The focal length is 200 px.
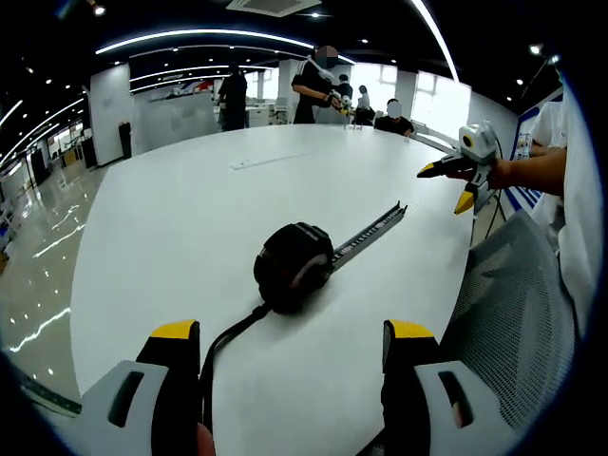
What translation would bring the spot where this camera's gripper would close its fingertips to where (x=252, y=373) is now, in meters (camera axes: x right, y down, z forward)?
(-0.049, 0.074, 0.033)

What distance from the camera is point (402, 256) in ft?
0.968

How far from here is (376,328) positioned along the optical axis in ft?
0.646

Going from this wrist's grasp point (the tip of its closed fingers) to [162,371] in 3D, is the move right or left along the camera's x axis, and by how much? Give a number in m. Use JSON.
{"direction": "left", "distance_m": 0.059}

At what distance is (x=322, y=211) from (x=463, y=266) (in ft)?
0.974

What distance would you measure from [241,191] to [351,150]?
57.0 centimetres

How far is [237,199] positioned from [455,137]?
5.612 meters

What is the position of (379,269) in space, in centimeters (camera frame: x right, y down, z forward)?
(11.3, 5.4, 27.0)

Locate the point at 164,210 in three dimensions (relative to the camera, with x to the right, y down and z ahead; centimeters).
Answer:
(-28.1, -4.3, 34.5)

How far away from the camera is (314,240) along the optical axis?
17.9 cm

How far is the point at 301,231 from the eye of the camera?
18.7 centimetres

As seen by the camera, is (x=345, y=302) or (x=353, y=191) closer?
(x=345, y=302)

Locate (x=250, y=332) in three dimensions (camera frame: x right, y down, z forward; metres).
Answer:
(-0.052, 0.104, 0.185)

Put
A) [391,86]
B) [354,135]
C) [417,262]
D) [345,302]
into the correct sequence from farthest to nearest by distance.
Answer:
[391,86] → [354,135] → [417,262] → [345,302]

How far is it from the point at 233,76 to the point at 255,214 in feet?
8.411

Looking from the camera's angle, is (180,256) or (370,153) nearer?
(180,256)

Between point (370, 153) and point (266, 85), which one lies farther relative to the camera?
point (266, 85)

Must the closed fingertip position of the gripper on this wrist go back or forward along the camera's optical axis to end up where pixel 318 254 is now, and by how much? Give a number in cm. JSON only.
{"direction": "forward", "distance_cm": 6.8}

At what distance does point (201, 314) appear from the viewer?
0.191 meters

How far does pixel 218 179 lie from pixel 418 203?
20.34 inches

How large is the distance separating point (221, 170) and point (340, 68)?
6.476m

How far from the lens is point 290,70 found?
14.674 ft

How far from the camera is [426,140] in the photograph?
2194mm

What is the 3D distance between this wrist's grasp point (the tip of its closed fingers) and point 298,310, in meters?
0.101

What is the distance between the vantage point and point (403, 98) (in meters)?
4.035

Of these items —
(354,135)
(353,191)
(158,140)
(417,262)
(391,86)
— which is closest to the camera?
(417,262)

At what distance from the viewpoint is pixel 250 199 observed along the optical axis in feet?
1.290
